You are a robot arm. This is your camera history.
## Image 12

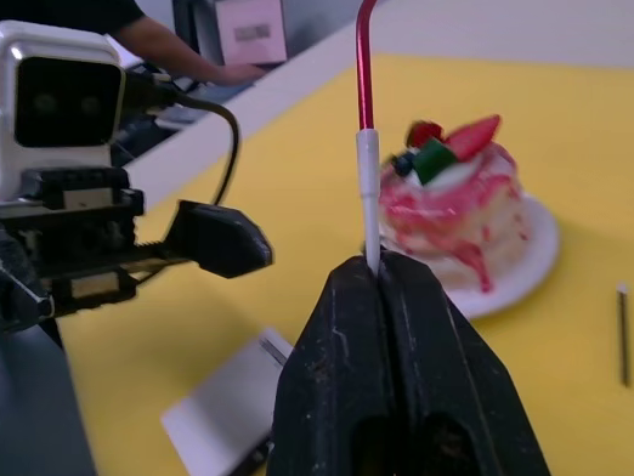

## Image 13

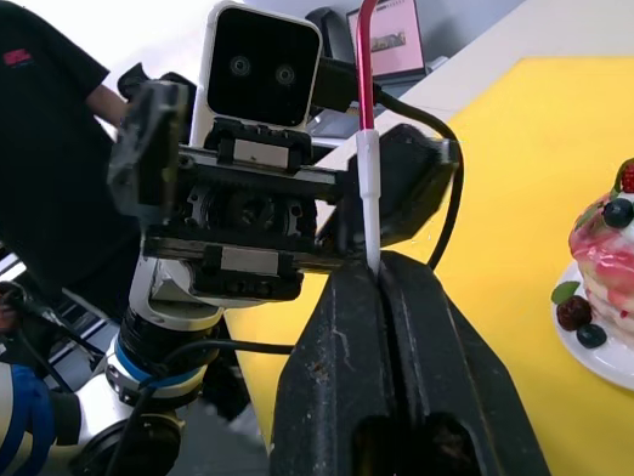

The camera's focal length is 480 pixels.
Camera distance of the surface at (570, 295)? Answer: approximately 27.4 cm
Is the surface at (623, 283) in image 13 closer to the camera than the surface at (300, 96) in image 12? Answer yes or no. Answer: yes
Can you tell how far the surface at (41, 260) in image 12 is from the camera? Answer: approximately 19.6 cm
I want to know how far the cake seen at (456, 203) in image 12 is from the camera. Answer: approximately 23.8 cm
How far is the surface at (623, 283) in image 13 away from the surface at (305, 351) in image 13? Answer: approximately 20.5 cm
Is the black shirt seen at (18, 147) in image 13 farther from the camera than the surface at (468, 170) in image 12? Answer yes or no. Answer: yes
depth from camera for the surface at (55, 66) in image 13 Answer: approximately 97.9 cm
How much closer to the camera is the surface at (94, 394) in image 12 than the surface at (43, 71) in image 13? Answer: 63.1 cm
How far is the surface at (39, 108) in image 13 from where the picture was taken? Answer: approximately 95.9 cm
